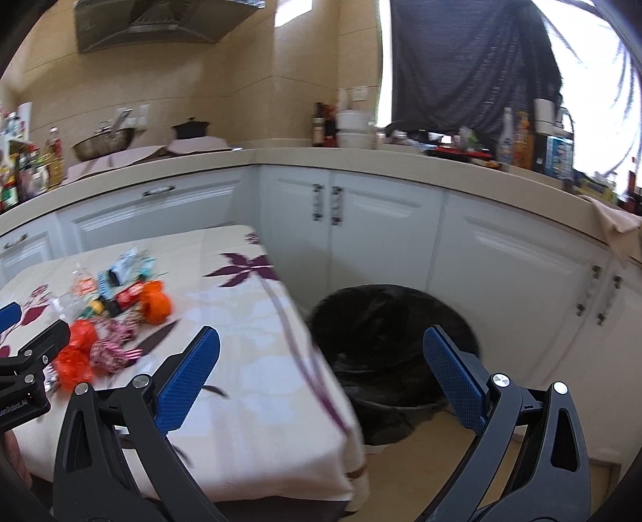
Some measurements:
Is distance camera to the black-lined bin at 393,333 smaller than 0.3 meters?
(A) No
(B) Yes
A
how about the spot at pixel 489,307, is it farther than 0.23 meters from the camera
(A) No
(B) Yes
B
how far apart the black-lined bin at 393,333 and the spot at pixel 451,272
(A) 0.218 meters
(B) 0.061 meters
(C) 0.093 meters
(D) 0.142 meters
A
Of the spot at pixel 442,447 and the spot at pixel 482,80, which lies nearer to the camera?
(A) the spot at pixel 442,447
(B) the spot at pixel 482,80
A
How far would I have to move to get from the spot at pixel 345,106 to the spot at pixel 221,403 in a straight line?
(A) 0.735 meters
(B) 0.404 meters
(C) 1.337 meters
(D) 0.222 meters
C
The spot at pixel 221,403 or the spot at pixel 289,261, farther from camera?
(A) the spot at pixel 289,261
(B) the spot at pixel 221,403
A
What's the distance from my viewpoint to the spot at pixel 451,272?
(A) 0.123 meters
(B) 0.059 meters
(C) 0.538 meters
(D) 0.257 meters
C
